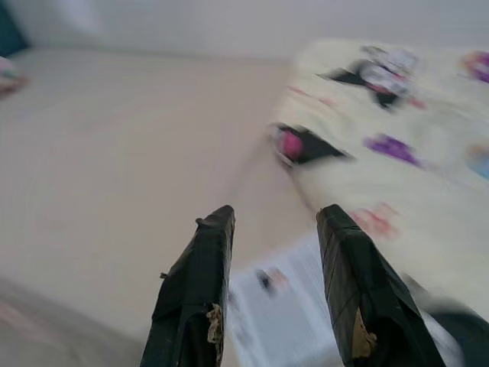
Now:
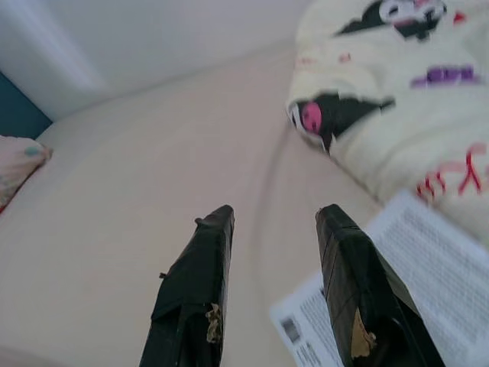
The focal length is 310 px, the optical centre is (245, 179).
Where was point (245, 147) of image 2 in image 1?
[225, 144]
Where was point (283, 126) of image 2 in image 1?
[260, 140]
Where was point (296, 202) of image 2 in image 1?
[255, 204]
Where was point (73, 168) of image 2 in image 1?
[49, 105]
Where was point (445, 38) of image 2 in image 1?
[401, 115]
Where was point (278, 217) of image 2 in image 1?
[238, 212]
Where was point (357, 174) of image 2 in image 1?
[308, 198]
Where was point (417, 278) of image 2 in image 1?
hidden
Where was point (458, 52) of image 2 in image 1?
[405, 130]
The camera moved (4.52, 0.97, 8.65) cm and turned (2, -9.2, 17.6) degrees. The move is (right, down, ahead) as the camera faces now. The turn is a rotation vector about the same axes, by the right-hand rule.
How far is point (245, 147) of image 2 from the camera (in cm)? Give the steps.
In image 1: (225, 144)
Lens distortion: small
Corrected for the turn = (225, 144) rotated by (-2, 9.2, -17.6) degrees = (266, 155)
Shift in x = 266 - 245 = 21 px
Pixels from centre = 266 - 245 = 21 px
Depth = (focal length * move right - pixels from centre * move ahead) / shift = (310 * 4.52 - 21 * 8.65) / 21 = (1401.2 - 181.65) / 21 = 1219.55 / 21 = 58.1 cm
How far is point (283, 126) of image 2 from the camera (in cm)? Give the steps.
In image 1: (260, 140)
Lens distortion: small
Corrected for the turn = (260, 140) rotated by (-2, 9.2, -17.6) degrees = (299, 140)
Shift in x = 299 - 283 = 16 px
Pixels from centre = 299 - 245 = 54 px
Depth = (focal length * move right - pixels from centre * move ahead) / shift = (310 * 4.52 - 54 * 8.65) / 16 = (1401.2 - 467.1) / 16 = 934.1 / 16 = 58.4 cm
